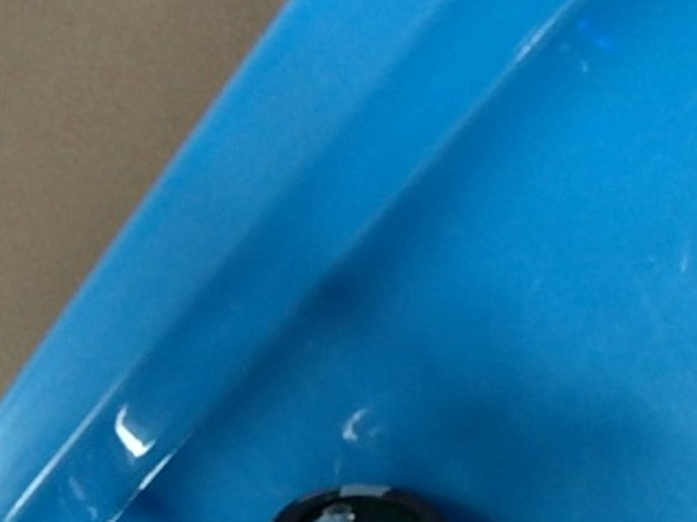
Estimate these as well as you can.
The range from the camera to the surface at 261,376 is 14.7 cm.
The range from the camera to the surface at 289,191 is 10.8 cm.
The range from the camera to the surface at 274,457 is 15.1 cm.
